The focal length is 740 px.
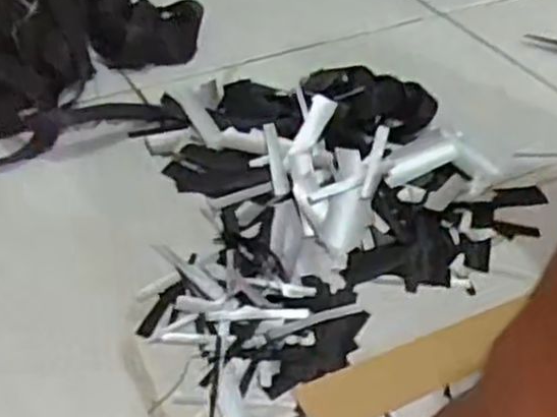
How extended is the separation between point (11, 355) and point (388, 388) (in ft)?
0.845

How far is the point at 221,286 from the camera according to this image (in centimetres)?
55.2

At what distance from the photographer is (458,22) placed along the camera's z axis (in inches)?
37.10

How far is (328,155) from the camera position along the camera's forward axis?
0.666 meters

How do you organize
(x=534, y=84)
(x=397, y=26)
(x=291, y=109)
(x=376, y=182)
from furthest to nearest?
(x=397, y=26) → (x=534, y=84) → (x=291, y=109) → (x=376, y=182)

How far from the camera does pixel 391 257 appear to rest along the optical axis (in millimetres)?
595

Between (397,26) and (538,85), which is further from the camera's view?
(397,26)

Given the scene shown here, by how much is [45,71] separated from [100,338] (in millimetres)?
327

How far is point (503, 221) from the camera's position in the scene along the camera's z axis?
642mm

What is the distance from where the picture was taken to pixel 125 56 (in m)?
0.769

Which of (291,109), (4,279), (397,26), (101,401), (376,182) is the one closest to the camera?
(101,401)

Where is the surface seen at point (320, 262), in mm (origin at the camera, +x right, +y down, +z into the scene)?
(32, 43, 588)

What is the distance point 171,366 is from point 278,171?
0.736 feet

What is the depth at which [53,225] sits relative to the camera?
58.9 centimetres

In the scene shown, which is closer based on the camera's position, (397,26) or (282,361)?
(282,361)

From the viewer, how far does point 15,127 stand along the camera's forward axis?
67.7 cm

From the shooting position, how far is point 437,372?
51.6 centimetres

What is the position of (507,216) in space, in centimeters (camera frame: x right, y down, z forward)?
(19.4, 0.6, 64.7)

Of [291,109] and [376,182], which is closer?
[376,182]

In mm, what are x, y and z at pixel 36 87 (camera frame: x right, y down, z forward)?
(-239, -119, 711)

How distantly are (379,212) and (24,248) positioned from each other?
11.29 inches

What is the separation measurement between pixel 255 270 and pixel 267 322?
0.174 ft

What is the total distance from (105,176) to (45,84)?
5.58 inches
